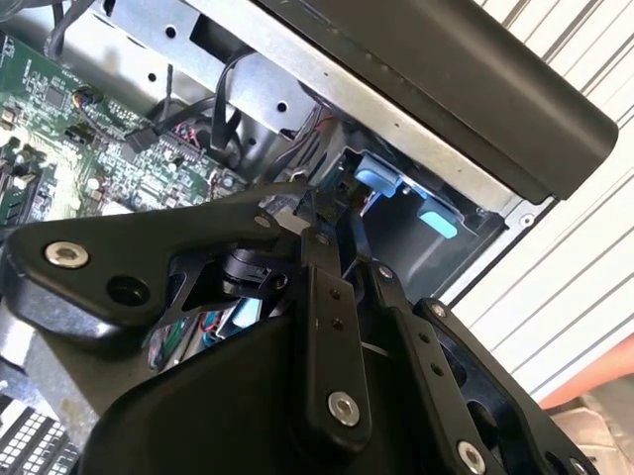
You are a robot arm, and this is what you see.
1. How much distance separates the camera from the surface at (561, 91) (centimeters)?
Seen from the camera, the surface at (561, 91) lies at a depth of 12.6 cm.
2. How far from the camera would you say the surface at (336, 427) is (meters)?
In this image, the depth of the surface at (336, 427) is roughly 0.060 m.
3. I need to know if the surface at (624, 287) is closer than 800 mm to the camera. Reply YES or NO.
YES.
